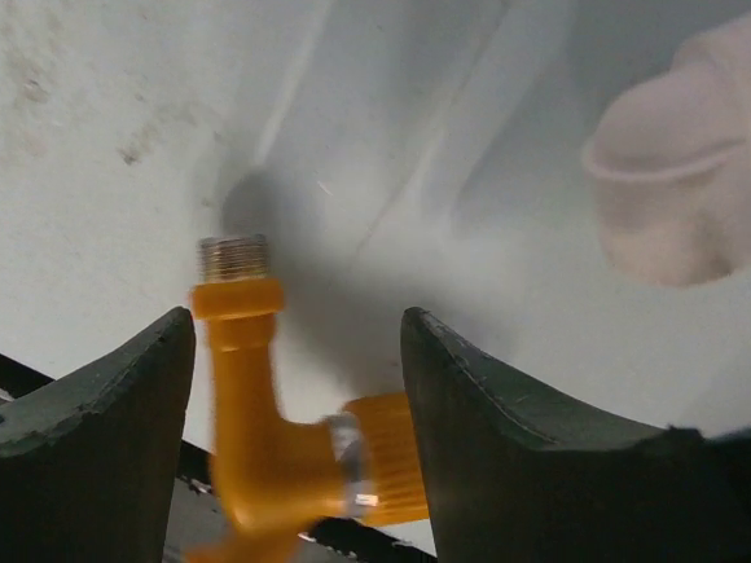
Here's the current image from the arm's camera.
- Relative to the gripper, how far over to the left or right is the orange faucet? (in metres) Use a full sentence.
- The arm's lateral step to align the jaws with the orange faucet is 0.002 meters to the right.
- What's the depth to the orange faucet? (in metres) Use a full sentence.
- The orange faucet lies at roughly 0.147 meters from the camera.
